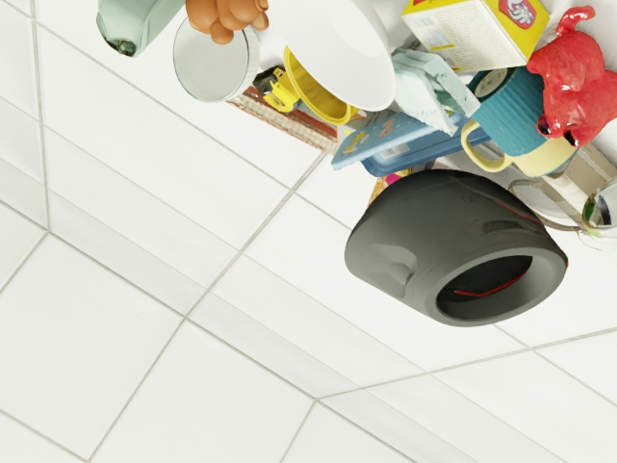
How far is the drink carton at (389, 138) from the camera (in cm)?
111.5
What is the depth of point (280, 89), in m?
1.143
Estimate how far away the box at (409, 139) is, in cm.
100.8
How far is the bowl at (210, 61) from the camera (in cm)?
110.3
